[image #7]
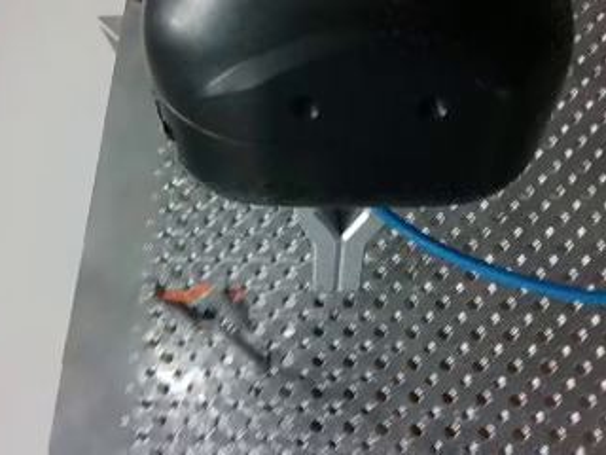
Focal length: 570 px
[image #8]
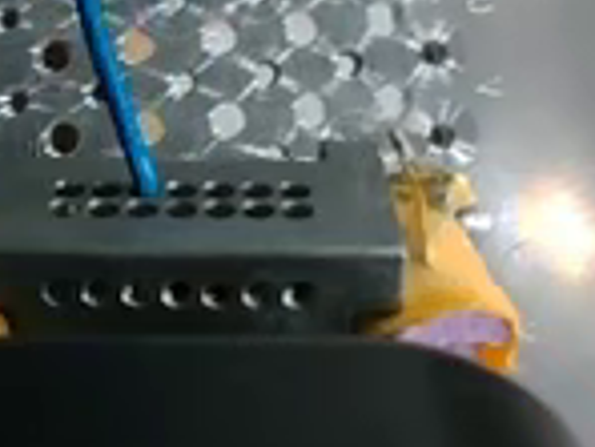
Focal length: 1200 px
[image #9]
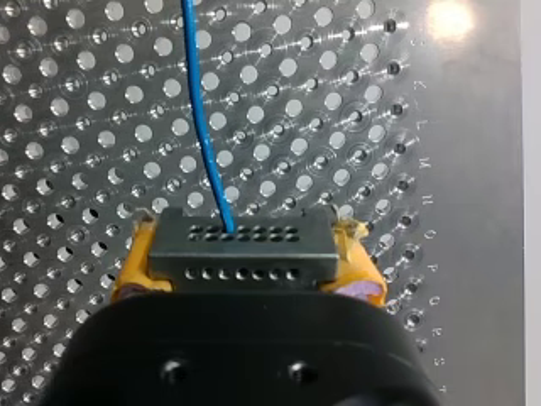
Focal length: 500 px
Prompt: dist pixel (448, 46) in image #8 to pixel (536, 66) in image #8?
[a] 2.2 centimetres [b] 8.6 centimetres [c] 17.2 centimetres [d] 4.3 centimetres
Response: a

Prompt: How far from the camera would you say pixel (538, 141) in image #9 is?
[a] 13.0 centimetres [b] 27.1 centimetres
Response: b

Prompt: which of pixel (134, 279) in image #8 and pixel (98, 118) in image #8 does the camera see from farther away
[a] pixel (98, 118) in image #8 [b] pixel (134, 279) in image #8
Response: a

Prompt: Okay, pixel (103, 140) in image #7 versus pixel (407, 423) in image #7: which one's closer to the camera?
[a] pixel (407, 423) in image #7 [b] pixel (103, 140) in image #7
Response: a

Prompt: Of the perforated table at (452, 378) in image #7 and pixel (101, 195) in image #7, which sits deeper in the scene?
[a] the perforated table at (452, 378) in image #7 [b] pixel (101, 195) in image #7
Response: b

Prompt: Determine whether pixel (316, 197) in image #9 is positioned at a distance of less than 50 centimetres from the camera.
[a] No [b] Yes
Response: b

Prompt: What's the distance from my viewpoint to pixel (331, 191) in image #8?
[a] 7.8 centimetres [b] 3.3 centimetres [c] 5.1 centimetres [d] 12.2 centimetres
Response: d

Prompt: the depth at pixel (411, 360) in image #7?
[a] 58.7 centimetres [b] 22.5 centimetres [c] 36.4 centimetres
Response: c

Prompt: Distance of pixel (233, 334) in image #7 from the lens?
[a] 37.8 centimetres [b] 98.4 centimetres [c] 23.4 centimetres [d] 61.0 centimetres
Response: a

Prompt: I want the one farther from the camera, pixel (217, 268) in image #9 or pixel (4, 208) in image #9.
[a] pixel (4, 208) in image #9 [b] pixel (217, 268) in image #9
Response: a

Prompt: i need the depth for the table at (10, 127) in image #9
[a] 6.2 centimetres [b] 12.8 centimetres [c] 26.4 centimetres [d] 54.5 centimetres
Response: c

